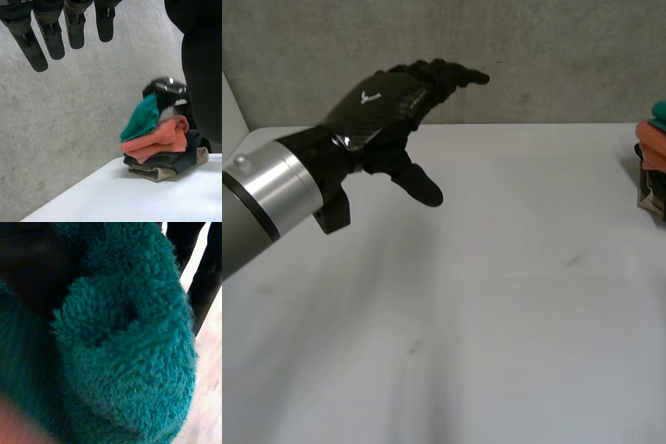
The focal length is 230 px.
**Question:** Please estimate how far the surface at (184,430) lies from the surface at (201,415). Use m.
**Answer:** 0.048

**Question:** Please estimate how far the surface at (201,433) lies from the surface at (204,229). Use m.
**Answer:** 0.497

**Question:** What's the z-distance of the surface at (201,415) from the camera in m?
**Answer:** 0.461

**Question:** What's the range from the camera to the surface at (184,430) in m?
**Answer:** 0.454

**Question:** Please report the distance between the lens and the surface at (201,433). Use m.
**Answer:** 0.452

